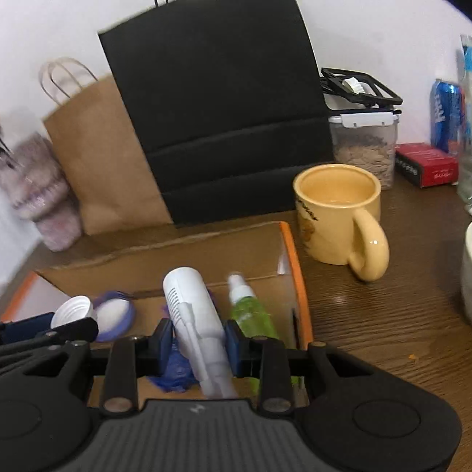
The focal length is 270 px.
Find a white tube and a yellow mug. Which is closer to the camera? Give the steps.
White tube: pixel (194, 319), depth: about 13.5 cm
Yellow mug: pixel (339, 214), depth: about 22.1 cm
Depths: 13.5 < 22.1
Answer: white tube
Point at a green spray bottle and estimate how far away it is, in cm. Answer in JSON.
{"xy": [248, 312], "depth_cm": 22.5}
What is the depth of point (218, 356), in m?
0.122
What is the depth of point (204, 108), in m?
0.295
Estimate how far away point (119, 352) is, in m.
0.083
